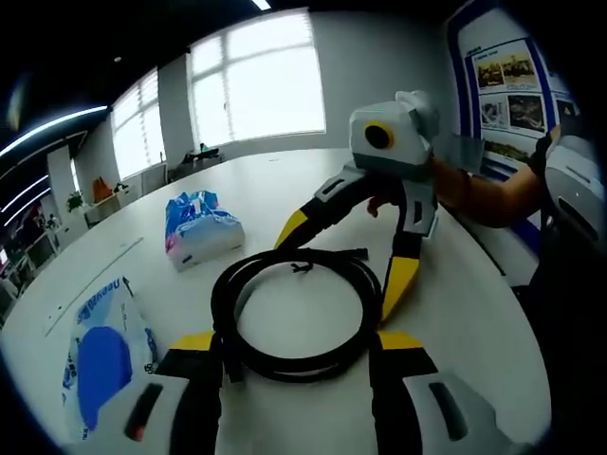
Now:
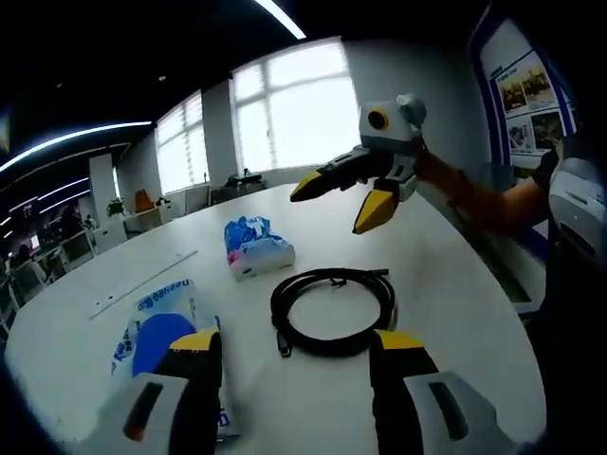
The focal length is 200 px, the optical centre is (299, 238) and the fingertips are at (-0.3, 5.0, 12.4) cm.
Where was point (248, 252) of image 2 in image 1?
[187, 235]
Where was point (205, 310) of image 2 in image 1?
[135, 320]
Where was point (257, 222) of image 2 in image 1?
[198, 197]
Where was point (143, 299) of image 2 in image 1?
[81, 308]
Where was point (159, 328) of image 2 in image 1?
[96, 345]
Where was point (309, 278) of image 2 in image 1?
[261, 261]
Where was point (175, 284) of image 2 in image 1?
[108, 287]
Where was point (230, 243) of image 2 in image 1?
[169, 225]
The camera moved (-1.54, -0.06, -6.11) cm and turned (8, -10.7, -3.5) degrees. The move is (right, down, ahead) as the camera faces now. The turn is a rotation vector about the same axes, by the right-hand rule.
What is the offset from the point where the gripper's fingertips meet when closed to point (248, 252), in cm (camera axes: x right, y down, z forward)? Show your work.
In image 1: (187, 235)
Lens distortion: too large to triangulate
Depth ≈ 28.3 cm
Right of the camera = (x - centre x) * depth / focal length = (248 - 299) * 28.3 / 200 = -7.2 cm
Down from the camera = (y - centre y) * depth / focal length = (252 - 238) * 28.3 / 200 = 2.0 cm
From the fingertips = (right, down, depth) - fingertips = (-7.2, 2.0, 28.3) - (-0.3, 5.0, 12.4) = (-6.9, -3.0, 15.9) cm
Would the fingertips close on that exact spot? no
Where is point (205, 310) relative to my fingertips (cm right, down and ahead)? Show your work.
In image 1: (135, 320)
Lens distortion: too large to triangulate
Depth ≈ 18.7 cm
Right of the camera ≈ -10.0 cm
Down from the camera ≈ 7.7 cm
From the fingertips = (right, down, depth) - fingertips = (-10.0, 7.7, 18.7) - (-0.3, 5.0, 12.4) = (-9.7, 2.7, 6.3) cm
Would the fingertips close on that exact spot? no
